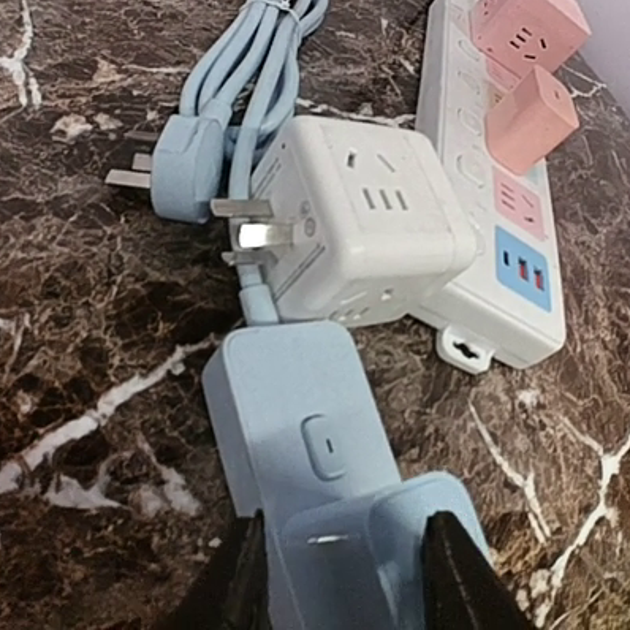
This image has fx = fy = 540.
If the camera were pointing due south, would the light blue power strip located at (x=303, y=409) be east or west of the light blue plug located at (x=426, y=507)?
east

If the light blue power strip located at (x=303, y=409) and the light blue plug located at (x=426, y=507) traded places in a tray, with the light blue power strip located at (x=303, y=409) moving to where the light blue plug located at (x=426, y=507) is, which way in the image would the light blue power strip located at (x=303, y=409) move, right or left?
right

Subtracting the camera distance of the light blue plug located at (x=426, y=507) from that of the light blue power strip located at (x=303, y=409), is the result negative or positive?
positive

